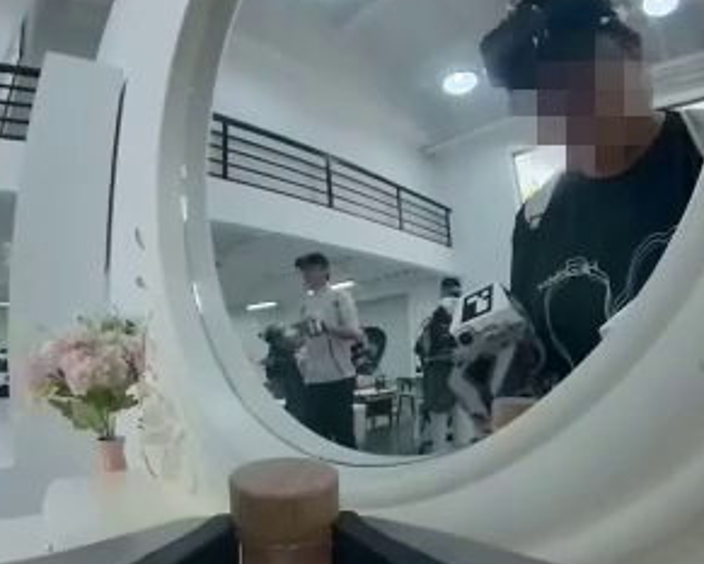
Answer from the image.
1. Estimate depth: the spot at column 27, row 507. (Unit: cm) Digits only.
55.7
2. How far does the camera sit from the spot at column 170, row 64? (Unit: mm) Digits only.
390
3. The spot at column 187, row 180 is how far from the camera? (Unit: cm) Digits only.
39.5
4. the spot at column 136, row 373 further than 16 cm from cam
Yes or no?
yes
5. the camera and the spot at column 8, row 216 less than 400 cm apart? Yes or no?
yes
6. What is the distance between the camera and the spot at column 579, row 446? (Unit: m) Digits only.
0.088
